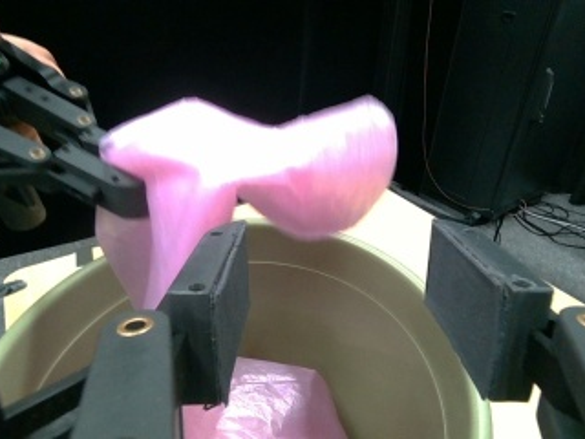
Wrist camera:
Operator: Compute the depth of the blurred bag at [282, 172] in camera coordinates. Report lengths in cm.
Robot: 15.8 cm
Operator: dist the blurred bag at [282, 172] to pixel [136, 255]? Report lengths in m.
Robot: 0.086 m
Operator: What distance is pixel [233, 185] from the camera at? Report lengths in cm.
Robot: 16.1 cm
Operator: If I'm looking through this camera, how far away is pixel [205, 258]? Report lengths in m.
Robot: 0.082 m
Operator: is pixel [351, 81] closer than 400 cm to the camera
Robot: Yes
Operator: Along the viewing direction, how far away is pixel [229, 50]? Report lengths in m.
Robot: 1.312 m
